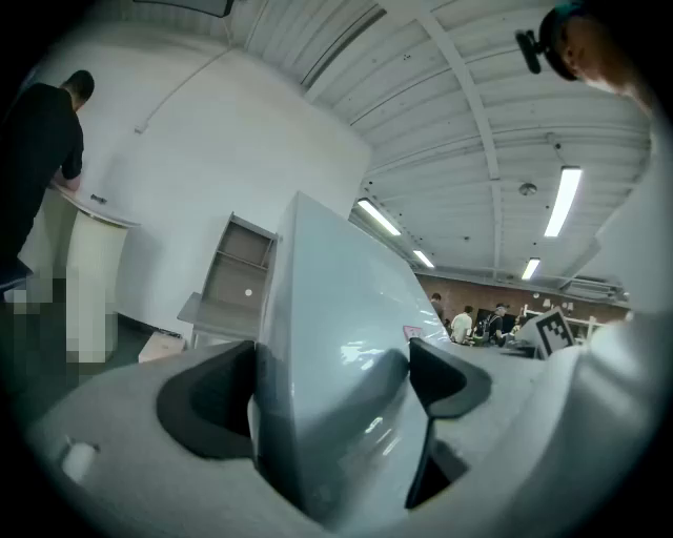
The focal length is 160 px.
### Which one is more in the foreground, the flat box at x=334, y=316 or the point at x=225, y=230? Reply in plain English.
the flat box at x=334, y=316

### Quick one: how much further out is the point at x=349, y=158 than the point at x=357, y=367? A rough figure will do. Reply in plain English.
Close to 146 cm.

### Estimate depth: the point at x=259, y=197. A rough figure will do. Reply in plain English.
Roughly 108 cm from the viewpoint.

### Could you estimate how far the point at x=363, y=164 is from the camera? A rough figure will do. Reply in plain English.
It's 167 cm away.

### Depth comparison between the point at x=261, y=270 and the point at x=346, y=166: which is farther? Reply in plain English.
Farther: the point at x=346, y=166

### Measure how far the flat box at x=334, y=316 and the point at x=261, y=270 are from each other. A rough figure will do. Reply in plain English.
122 cm or so.

